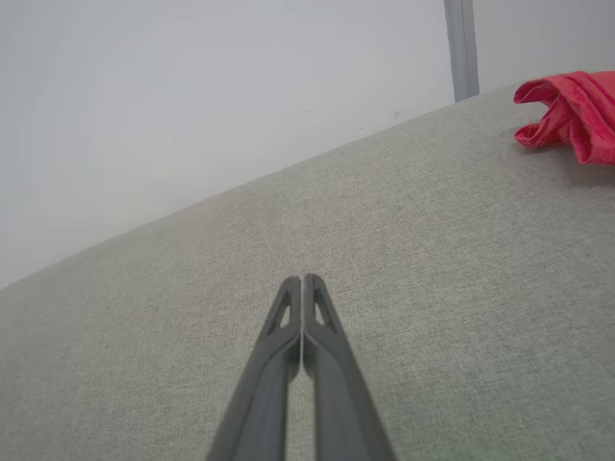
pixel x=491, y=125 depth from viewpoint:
32.1 centimeters
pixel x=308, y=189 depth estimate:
33.5 centimeters
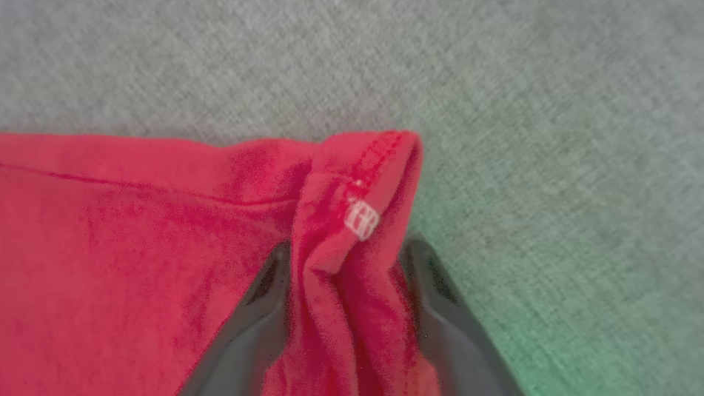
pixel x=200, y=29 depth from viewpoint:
10.2 centimeters
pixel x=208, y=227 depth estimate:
10.4 centimeters
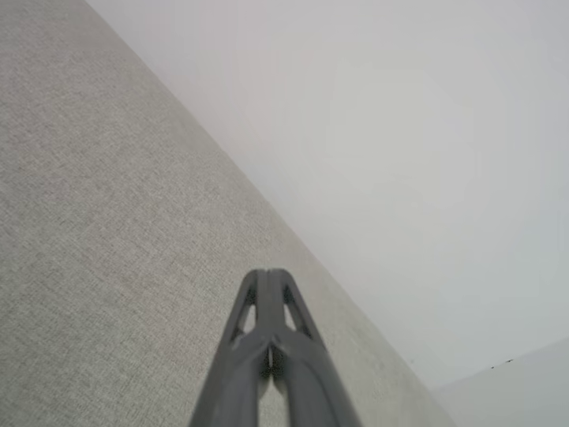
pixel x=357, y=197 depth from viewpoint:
66.4 centimeters
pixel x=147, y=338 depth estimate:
20.8 centimeters
